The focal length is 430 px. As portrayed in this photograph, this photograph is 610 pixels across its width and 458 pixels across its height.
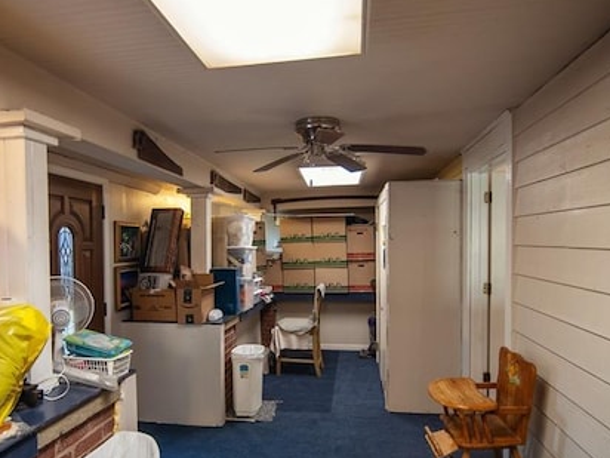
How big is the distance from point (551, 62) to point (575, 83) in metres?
0.13

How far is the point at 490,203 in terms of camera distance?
3.32 metres

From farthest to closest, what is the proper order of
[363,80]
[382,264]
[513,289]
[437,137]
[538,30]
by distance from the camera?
[382,264], [437,137], [513,289], [363,80], [538,30]

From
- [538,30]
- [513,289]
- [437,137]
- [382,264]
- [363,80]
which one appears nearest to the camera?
[538,30]

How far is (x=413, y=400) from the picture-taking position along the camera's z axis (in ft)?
12.1

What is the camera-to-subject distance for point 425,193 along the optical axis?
377 centimetres

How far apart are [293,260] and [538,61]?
4.33 meters

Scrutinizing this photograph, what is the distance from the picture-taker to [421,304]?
372 centimetres

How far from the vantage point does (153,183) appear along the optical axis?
13.6 ft

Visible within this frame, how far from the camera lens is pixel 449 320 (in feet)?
12.1

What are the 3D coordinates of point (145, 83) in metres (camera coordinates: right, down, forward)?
(-0.76, -0.69, 2.05)

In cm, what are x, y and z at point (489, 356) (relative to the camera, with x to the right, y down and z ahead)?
(139, 98, 334)

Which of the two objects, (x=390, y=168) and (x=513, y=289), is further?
(x=390, y=168)

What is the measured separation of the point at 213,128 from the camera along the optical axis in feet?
9.34

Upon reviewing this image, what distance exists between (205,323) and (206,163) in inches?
57.3

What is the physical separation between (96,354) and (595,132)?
2.42 metres

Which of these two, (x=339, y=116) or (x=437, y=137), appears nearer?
(x=339, y=116)

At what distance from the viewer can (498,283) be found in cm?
326

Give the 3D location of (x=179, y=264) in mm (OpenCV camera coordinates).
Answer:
(-1181, 338, 3953)

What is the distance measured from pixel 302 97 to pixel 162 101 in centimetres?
75

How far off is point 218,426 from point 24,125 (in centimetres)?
262

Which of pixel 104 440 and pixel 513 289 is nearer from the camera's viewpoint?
pixel 104 440

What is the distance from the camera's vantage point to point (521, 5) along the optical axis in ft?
4.98
